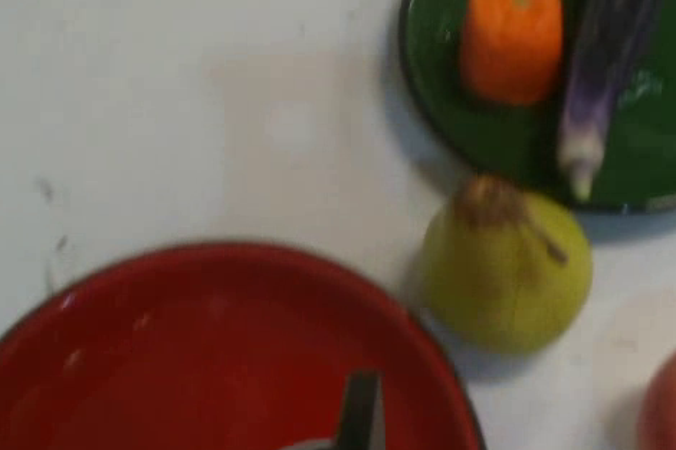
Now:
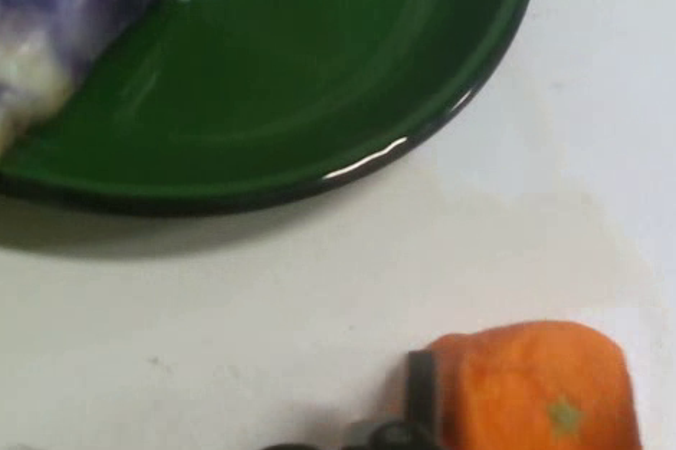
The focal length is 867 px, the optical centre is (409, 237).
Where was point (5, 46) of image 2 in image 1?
[580, 141]
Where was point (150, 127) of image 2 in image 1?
[629, 171]
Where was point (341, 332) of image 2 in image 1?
out of view
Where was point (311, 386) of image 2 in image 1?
out of view
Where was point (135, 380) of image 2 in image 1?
[662, 298]
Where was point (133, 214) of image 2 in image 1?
[652, 209]
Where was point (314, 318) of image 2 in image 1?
out of view
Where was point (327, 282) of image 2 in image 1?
out of view
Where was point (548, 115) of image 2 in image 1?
out of view
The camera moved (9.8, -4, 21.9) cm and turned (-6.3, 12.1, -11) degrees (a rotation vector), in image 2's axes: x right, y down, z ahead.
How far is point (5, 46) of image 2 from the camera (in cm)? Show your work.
Match in image 1: (580, 141)
Lens distortion: small
With the camera's turn undone = (580, 141) rotated by (6.3, -12.1, 11) degrees = (421, 63)
Disparity in x = 421 − 5 = 416 px
Pixels from centre = 421 − 409 = 12 px
Depth = (focal length × move right − pixels from centre × move ahead) / disparity = (867 × 9.8 − 12 × 21.9) / 416 = (8496.6 − 262.8) / 416 = 8233.8 / 416 = 19.8 cm
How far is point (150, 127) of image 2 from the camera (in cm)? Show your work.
Match in image 1: (629, 171)
Lens distortion: small
With the camera's turn undone = (629, 171) rotated by (6.3, -12.1, 11) degrees = (461, 103)
Disparity in x = 461 − 150 = 311 px
Pixels from centre = 461 − 409 = 52 px
Depth = (focal length × move right − pixels from centre × move ahead) / disparity = (867 × 9.8 − 52 × 21.9) / 311 = (8496.6 − 1138.8) / 311 = 7357.8 / 311 = 23.7 cm
